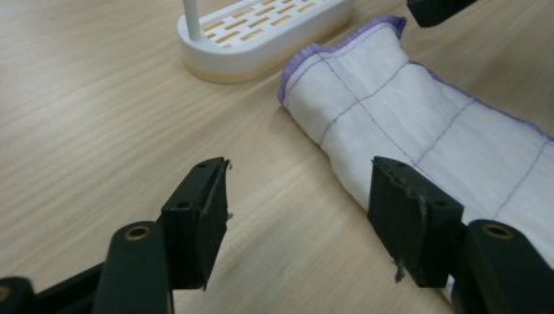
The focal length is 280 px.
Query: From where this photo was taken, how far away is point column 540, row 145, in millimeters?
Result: Approximately 170 millimeters.
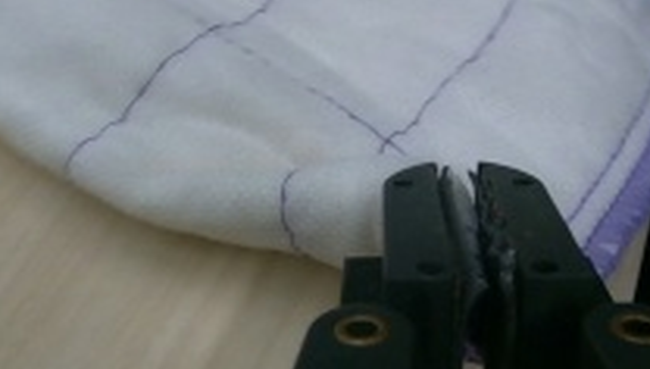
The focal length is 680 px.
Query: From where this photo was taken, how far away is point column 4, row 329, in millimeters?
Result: Approximately 127 millimeters.
